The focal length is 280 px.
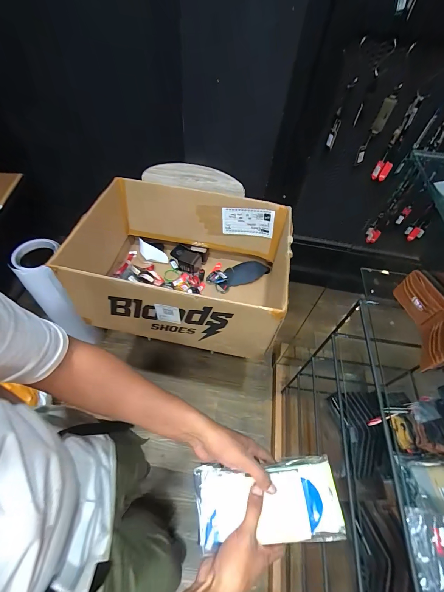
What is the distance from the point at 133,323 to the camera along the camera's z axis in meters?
0.969

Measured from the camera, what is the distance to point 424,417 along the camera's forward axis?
568 mm

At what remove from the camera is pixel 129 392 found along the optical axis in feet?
1.370

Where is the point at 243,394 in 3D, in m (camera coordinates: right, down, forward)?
(0.107, 0.494, 1.373)

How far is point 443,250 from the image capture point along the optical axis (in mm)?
1263

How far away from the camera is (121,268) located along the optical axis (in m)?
1.218

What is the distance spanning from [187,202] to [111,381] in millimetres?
839

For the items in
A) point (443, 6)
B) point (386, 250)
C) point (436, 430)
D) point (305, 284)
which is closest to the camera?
point (436, 430)

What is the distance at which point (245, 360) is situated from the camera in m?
1.481

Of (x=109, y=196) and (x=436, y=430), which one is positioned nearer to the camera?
(x=436, y=430)

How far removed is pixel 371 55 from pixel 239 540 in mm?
1198

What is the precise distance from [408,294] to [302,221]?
32.79 inches

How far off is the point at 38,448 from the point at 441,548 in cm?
59.0

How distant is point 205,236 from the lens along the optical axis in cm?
118.5

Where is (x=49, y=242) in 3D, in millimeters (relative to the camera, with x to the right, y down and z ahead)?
(-675, -211, 1074)

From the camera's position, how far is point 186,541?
40.49 inches

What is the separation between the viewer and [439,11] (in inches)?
28.36

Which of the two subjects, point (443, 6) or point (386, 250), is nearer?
point (443, 6)

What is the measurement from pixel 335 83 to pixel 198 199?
1.900 feet

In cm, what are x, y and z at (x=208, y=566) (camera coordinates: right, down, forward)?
(-1.8, 34.8, 35.3)

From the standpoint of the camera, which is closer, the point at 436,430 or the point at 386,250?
the point at 436,430

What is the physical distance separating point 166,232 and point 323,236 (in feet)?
2.621

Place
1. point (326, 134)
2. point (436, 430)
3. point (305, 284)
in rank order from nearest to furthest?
1. point (436, 430)
2. point (326, 134)
3. point (305, 284)
